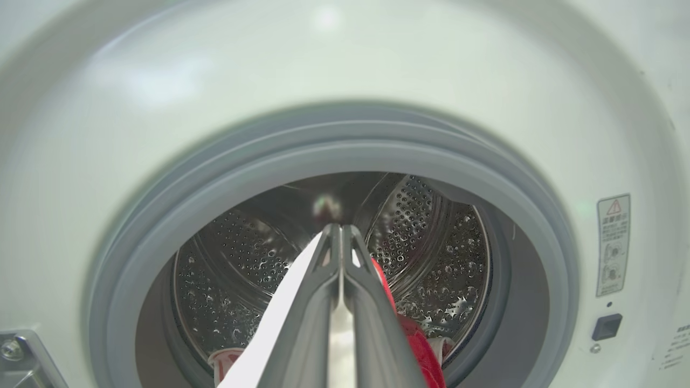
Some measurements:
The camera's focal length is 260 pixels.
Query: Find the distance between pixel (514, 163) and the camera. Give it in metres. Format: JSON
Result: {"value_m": 0.135}
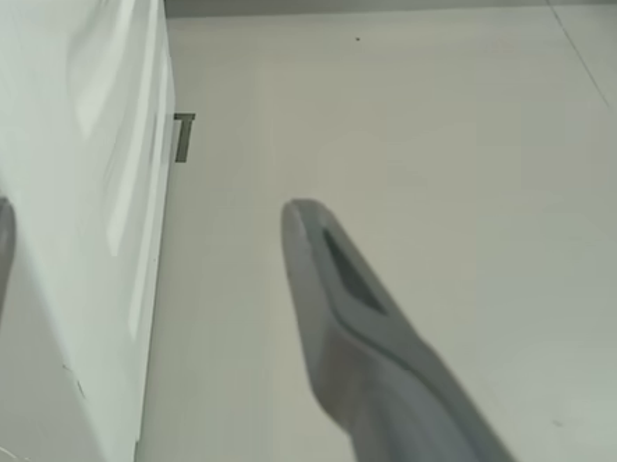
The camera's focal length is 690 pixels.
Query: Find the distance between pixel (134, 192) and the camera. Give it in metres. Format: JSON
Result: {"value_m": 0.509}
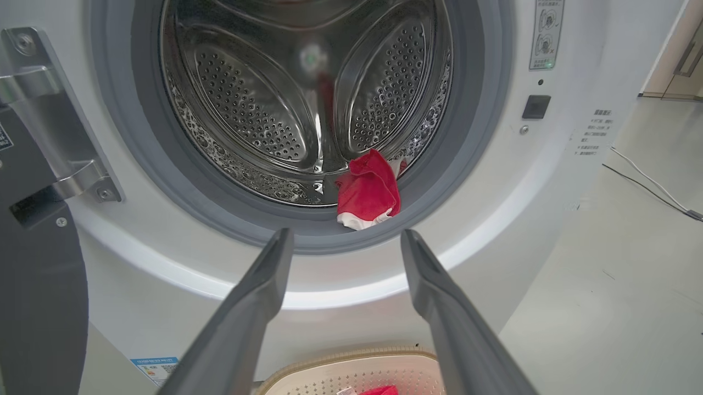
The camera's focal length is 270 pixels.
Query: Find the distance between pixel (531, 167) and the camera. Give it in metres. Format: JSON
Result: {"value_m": 0.270}
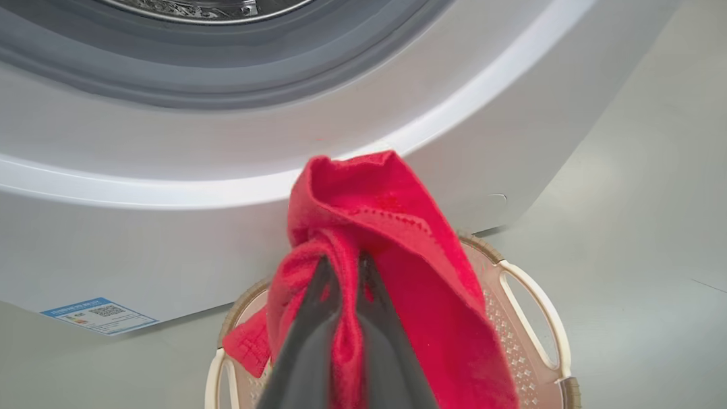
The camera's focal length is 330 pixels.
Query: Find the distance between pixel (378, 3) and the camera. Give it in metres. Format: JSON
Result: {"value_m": 0.209}
